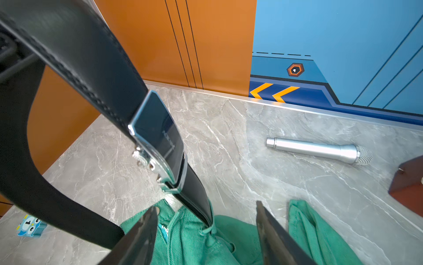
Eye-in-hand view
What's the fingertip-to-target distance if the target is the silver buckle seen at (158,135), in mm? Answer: 58
